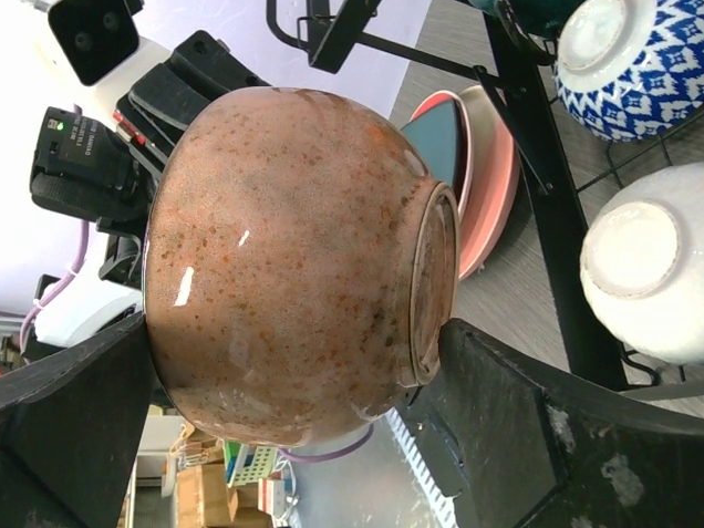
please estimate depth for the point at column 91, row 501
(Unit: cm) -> 9.6 cm
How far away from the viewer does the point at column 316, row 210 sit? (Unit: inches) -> 4.7 in
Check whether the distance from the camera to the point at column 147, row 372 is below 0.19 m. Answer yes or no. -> yes
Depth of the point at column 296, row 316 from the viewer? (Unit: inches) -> 4.6 in
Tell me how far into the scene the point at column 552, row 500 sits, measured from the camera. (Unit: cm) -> 8.4 cm
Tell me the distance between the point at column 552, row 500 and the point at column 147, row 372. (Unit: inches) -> 4.0 in
